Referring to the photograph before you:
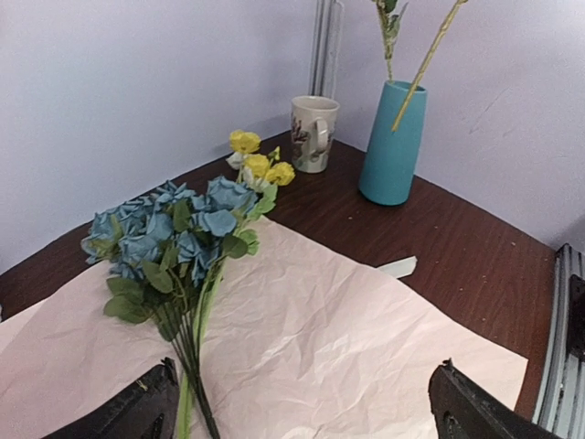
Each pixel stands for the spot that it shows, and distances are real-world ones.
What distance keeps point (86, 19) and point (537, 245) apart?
88.7cm

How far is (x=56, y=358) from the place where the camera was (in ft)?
0.84

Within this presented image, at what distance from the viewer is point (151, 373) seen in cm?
8.1

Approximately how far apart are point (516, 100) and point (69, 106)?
0.79 m

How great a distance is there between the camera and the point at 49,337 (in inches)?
10.88

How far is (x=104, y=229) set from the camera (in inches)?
13.19

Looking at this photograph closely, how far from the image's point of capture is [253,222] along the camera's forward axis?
1.570ft

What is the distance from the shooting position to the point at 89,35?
31.4 centimetres

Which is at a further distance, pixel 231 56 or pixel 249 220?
pixel 231 56

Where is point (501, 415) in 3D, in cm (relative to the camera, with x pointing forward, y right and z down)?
(5.6, 5.0, 4.7)

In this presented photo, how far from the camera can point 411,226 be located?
20.09 inches

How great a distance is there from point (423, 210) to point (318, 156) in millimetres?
225

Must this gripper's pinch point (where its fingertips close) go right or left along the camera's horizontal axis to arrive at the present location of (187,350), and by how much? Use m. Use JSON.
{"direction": "left", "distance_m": 0.118}

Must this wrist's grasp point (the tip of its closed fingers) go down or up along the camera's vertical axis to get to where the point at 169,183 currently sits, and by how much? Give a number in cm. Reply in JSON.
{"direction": "up", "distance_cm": 10.9}

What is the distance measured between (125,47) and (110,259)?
12.89 inches

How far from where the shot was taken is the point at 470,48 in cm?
48.3

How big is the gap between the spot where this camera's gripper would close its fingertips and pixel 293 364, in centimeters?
23.1

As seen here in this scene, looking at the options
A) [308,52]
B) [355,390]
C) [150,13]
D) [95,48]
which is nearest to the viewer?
[355,390]

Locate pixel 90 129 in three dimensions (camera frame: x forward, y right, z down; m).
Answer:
(0.393, -0.336, -0.158)

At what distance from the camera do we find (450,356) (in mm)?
306

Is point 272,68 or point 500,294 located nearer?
point 500,294

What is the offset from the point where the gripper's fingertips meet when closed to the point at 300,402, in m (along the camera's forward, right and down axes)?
(0.177, -0.002, 0.119)

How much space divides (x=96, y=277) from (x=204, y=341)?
0.19 meters

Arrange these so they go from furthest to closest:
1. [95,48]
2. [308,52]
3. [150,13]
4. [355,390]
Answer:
[308,52], [150,13], [95,48], [355,390]

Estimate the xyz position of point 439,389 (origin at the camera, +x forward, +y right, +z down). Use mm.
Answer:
(86, 46, 53)

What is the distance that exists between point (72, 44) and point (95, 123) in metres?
0.14

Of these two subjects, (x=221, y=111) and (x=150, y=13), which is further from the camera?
(x=221, y=111)
